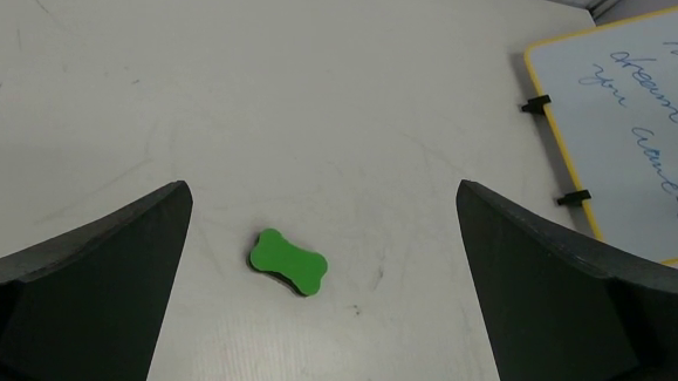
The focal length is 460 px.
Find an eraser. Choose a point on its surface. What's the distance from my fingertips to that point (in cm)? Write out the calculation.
Where the fingertips would meet: at (321, 190), depth ≈ 14.9 cm
Eraser: at (287, 262), depth ≈ 42.3 cm
Forward = object depth - fingertip depth = 42.3 - 14.9 = 27.4 cm
Right of the fingertips ≈ -3.5 cm
Down from the fingertips ≈ 9.7 cm
Straight-line distance = √(forward² + right² + down²) = √(27.4² + (-3.5)² + 9.7²) = 29.3 cm
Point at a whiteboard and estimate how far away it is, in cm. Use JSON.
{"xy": [641, 131], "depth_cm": 62.2}
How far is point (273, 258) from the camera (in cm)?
42.0
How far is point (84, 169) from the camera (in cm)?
40.3
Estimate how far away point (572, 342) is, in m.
0.08
